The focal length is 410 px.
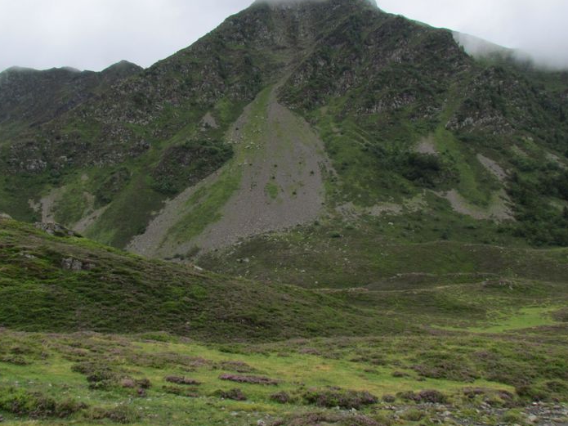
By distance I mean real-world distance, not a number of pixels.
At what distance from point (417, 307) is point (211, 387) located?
6004 centimetres

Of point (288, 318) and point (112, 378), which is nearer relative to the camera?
point (112, 378)

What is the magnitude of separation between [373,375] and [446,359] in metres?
8.69

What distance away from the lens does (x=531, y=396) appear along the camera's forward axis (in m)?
26.0

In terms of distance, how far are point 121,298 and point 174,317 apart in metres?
6.89

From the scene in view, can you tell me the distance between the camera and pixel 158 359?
27.3 m

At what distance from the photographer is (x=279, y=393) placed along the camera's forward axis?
72.7 feet

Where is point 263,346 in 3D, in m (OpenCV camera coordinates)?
(-1.95, 12.59, 38.12)

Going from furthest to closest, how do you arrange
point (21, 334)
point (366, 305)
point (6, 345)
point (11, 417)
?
point (366, 305), point (21, 334), point (6, 345), point (11, 417)

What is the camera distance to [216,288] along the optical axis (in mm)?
54812

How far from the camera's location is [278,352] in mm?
35717

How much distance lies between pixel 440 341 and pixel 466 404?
2058cm

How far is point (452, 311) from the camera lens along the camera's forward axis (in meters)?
71.6

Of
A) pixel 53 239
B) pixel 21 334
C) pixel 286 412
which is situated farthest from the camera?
pixel 53 239

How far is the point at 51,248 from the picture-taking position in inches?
2064

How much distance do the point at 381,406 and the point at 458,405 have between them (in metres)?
4.73

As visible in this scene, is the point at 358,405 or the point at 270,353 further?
the point at 270,353

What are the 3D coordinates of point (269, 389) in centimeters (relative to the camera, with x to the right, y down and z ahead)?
(-87, 1021, 2329)

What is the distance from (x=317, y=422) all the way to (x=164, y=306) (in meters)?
33.2

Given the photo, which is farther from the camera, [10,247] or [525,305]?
[525,305]

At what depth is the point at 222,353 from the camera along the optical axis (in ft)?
112

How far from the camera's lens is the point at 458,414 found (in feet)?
68.8

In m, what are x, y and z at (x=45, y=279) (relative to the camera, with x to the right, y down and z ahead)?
(-26.87, 7.59, 45.55)
